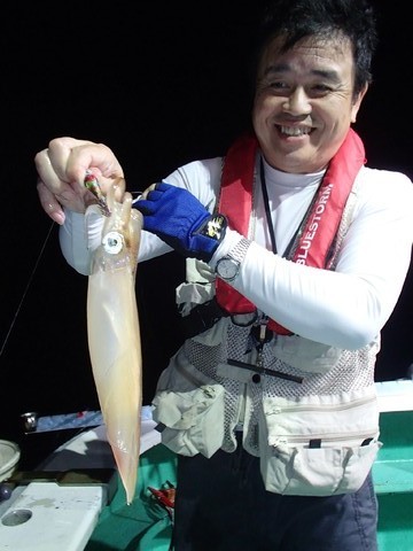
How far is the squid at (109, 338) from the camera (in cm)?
54.5
